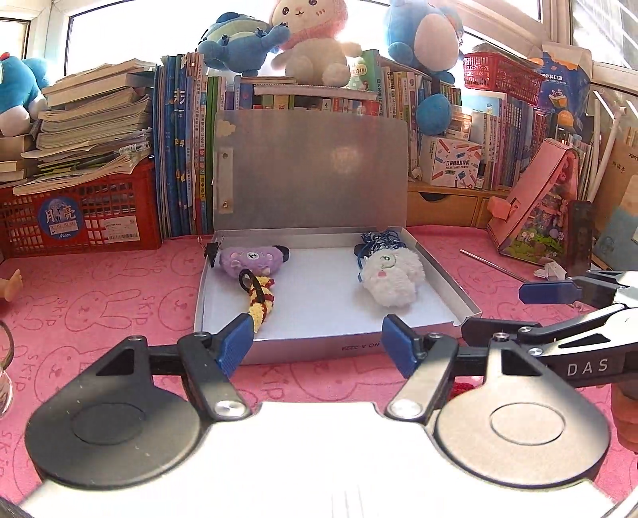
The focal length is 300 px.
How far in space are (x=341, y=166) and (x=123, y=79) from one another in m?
0.360

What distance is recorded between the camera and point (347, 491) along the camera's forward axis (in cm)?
3.8

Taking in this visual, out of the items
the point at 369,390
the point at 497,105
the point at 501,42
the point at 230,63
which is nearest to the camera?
the point at 369,390

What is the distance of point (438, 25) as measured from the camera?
0.434 m

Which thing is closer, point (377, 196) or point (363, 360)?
point (363, 360)

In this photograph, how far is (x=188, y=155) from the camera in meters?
0.404

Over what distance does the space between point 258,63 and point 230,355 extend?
48.3 cm

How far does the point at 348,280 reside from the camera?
394mm

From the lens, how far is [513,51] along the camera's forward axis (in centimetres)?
58.1

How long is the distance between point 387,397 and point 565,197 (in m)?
0.507

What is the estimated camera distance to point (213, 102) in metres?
0.397

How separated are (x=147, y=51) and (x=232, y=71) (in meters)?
0.281

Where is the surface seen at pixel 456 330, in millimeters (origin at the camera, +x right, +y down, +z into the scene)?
(149, 86, 291)

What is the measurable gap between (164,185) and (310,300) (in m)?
0.283

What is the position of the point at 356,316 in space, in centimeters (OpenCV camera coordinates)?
(4.3, 7.5, 33.2)

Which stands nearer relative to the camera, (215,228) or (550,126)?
(215,228)

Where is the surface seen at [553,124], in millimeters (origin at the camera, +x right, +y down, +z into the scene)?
(610, -328, 542)

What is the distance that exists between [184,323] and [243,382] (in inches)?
4.00

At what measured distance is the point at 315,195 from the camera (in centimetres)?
46.1

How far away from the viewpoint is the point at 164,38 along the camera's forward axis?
46.9cm

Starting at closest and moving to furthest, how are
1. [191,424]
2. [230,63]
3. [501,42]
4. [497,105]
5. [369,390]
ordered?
[191,424]
[369,390]
[230,63]
[497,105]
[501,42]

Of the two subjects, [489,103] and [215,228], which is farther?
[489,103]

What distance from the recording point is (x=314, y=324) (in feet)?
1.031
